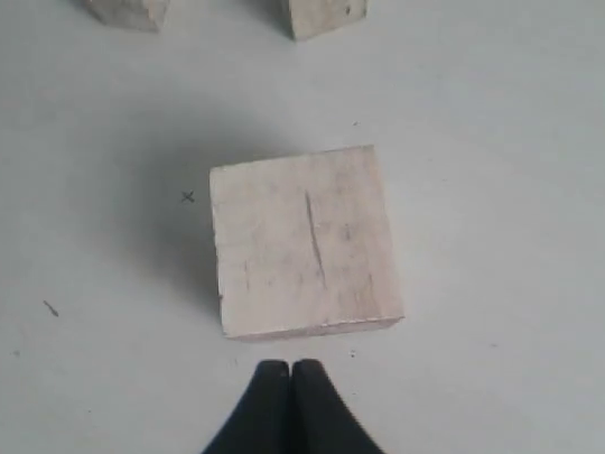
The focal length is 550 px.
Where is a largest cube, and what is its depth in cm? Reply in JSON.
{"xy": [306, 240], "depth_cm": 24.1}
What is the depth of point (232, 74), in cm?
35.1
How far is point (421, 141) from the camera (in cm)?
33.0
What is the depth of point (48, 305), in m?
0.331
